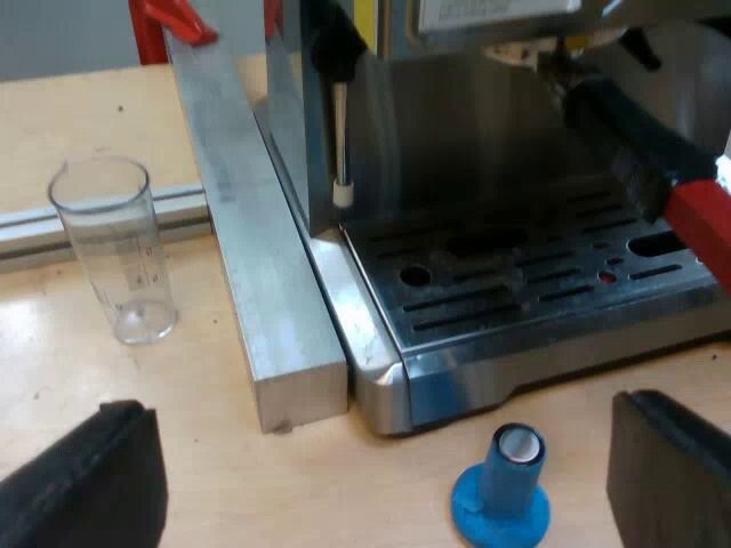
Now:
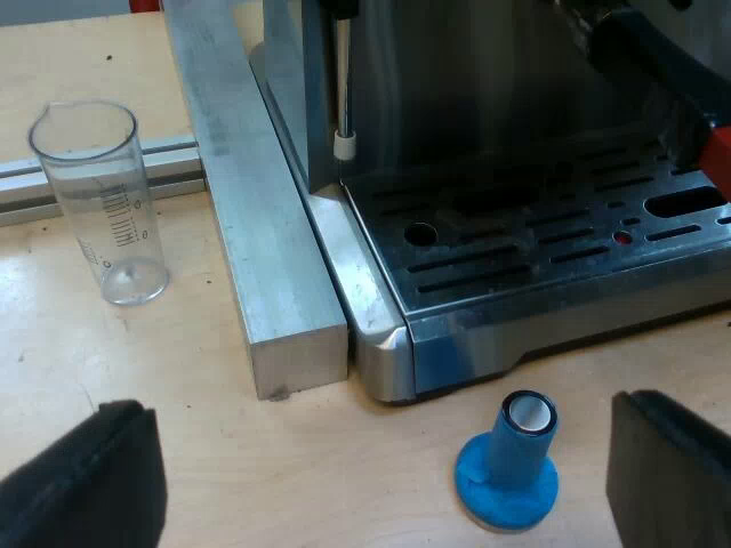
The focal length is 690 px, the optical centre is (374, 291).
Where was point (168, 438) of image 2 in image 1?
[176, 472]
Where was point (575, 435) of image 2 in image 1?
[565, 466]
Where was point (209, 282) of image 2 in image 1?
[216, 322]
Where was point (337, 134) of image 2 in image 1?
[336, 183]
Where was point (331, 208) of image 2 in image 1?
[331, 251]
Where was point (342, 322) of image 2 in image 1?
[341, 359]
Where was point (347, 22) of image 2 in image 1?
[344, 85]
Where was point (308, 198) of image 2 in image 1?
[309, 241]
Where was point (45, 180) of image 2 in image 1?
[60, 228]
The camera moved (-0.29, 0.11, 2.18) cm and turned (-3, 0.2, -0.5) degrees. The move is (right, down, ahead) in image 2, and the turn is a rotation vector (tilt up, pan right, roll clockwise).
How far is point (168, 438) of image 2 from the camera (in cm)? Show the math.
Same point in image 1: (176, 472)
Lens distortion: small
Corrected for the turn = (176, 472) rotated by (3, -0.2, 0.5) degrees = (174, 432)
Shift in x = 174 - 168 = 6 px, too small to triangulate
Depth ~ 36.5 cm
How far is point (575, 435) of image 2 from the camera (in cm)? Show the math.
Same point in image 1: (565, 466)
Lens distortion: small
Corrected for the turn = (565, 466) rotated by (3, -0.2, 0.5) degrees = (559, 429)
Shift in x = 559 - 575 = -16 px
Pixels from centre = 559 - 374 = 185 px
Depth = (focal length * move right - pixels from centre * move ahead) / shift = (690 * (-0.29) - 185 * 2.18) / (-16) = (-200.1 - 403.3) / (-16) = -603.4 / (-16) = 37.7 cm
